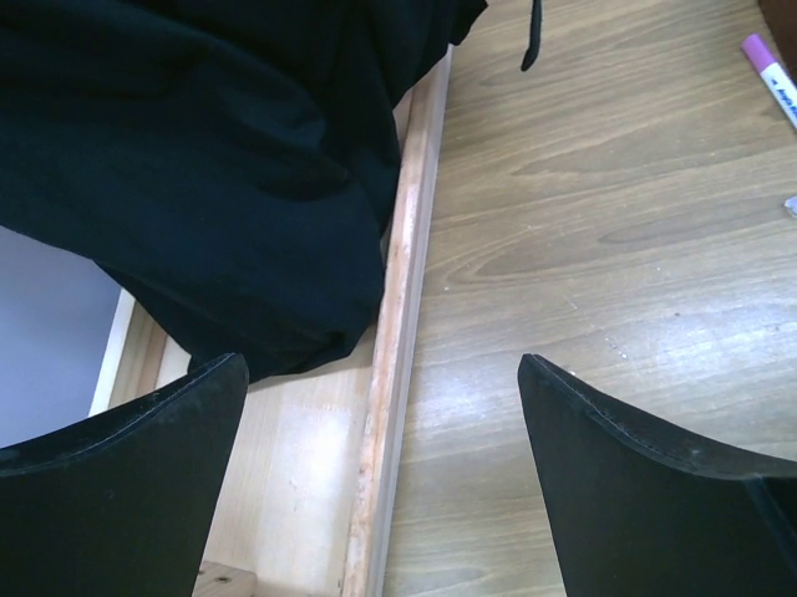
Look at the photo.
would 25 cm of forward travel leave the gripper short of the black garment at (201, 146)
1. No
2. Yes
1

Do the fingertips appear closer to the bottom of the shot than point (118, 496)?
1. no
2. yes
1

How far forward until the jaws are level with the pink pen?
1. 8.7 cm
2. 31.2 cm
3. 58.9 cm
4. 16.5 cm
2

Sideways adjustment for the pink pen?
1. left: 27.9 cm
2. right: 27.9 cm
2

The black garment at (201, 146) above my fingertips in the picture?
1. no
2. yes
2

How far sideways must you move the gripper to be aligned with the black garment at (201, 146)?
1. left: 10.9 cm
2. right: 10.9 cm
1

